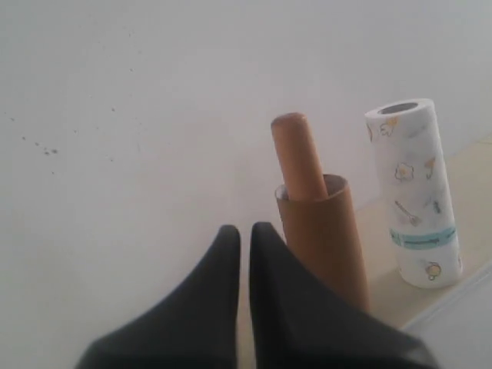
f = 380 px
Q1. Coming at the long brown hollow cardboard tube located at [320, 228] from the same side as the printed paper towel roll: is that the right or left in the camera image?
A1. right

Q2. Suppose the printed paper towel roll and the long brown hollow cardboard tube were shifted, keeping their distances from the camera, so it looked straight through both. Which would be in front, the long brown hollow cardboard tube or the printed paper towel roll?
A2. the long brown hollow cardboard tube

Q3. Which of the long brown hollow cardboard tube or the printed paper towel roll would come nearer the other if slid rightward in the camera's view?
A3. the long brown hollow cardboard tube

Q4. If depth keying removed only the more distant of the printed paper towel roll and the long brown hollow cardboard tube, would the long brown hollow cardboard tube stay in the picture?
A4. yes

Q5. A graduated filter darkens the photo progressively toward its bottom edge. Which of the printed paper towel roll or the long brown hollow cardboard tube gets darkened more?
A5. the long brown hollow cardboard tube

